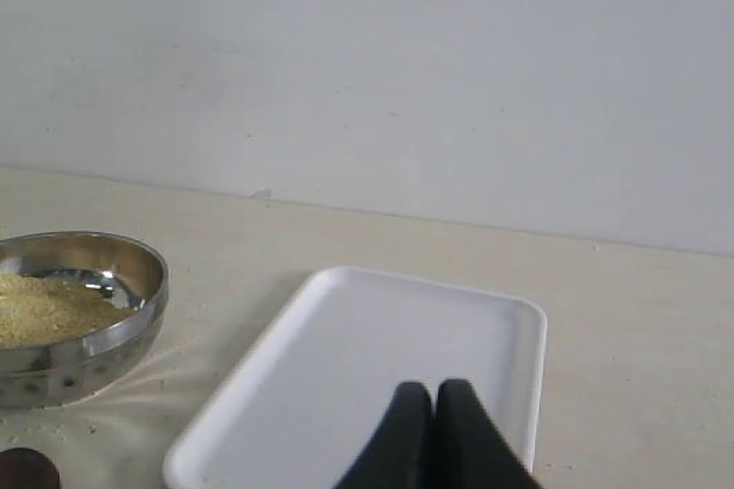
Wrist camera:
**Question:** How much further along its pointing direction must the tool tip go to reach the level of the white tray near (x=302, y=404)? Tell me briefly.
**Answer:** The white tray: 10.7 inches.

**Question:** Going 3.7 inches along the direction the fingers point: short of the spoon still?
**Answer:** yes

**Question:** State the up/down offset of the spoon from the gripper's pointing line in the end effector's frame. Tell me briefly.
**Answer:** Moving 6.3 inches down aligns it.

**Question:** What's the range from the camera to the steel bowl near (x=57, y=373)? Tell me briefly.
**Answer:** It's about 14.7 inches away.

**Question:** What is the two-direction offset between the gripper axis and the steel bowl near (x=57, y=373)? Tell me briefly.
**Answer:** Go 8.1 inches left and 4.8 inches down.

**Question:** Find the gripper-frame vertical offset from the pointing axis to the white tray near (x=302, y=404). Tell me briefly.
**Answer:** It's 6.8 inches down.

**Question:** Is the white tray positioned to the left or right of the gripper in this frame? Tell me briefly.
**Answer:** Left, as far as I can tell.

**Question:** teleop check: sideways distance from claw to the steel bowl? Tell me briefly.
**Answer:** Best guess: 8.1 inches left.

